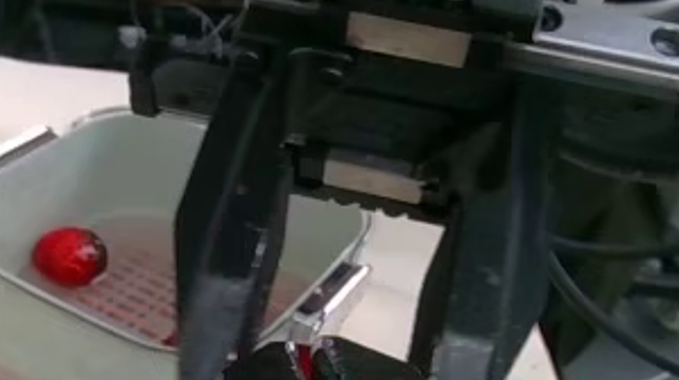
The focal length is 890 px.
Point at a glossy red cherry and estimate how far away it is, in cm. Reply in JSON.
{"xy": [69, 256], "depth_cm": 39.0}
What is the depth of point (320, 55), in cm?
14.1
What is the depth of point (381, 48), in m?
0.138
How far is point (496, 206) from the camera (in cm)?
12.8
